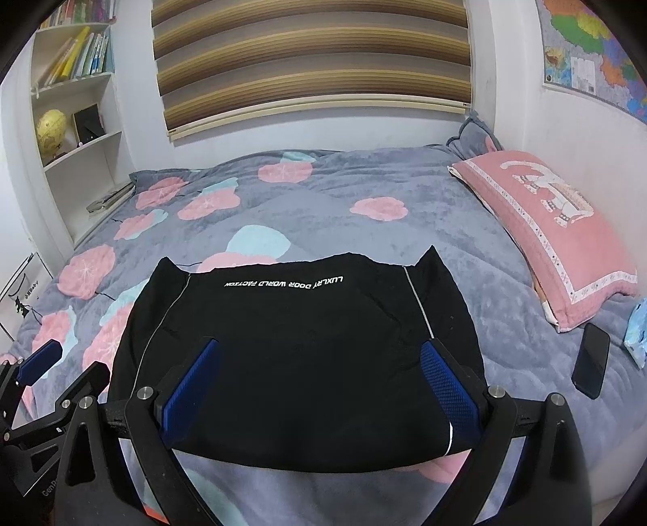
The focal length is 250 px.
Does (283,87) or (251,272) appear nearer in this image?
(251,272)

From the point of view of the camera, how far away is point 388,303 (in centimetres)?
31.5

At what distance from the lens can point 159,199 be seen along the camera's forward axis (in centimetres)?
90.5

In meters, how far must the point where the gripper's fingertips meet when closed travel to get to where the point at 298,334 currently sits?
0.159

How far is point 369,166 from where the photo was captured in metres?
0.860

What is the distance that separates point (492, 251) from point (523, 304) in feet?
0.529

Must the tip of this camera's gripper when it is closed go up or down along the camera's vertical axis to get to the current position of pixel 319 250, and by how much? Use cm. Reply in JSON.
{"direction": "up", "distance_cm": 7.7}

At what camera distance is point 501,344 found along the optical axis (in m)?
0.301

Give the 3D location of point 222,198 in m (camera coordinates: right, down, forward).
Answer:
(-0.346, -0.242, 0.782)

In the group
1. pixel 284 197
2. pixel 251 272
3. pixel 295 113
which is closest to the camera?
pixel 251 272

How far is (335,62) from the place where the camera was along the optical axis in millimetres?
721

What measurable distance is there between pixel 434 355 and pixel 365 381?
162 mm

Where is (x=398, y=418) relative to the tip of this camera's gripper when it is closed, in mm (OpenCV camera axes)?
(75, 112, 78)

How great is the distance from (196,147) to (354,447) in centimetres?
123.5

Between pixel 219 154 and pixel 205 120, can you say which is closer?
pixel 205 120

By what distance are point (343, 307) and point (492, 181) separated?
2.056 ft

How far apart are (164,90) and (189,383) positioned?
1258mm

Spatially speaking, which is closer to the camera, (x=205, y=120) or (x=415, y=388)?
(x=415, y=388)

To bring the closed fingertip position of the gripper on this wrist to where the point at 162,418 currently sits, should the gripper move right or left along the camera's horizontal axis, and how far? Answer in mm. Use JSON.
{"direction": "left", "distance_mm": 52}

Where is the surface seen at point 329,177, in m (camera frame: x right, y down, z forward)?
(0.024, -0.319, 0.825)

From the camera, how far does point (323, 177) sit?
83.2cm

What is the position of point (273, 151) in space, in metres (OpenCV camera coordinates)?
(-0.218, -0.515, 0.991)

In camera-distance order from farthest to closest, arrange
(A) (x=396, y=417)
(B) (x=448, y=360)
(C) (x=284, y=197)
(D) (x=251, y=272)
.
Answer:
(C) (x=284, y=197)
(D) (x=251, y=272)
(A) (x=396, y=417)
(B) (x=448, y=360)

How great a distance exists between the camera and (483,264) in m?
0.445

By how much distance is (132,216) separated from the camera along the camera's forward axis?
0.816 metres

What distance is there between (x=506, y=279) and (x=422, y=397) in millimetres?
341

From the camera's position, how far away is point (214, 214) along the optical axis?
702mm
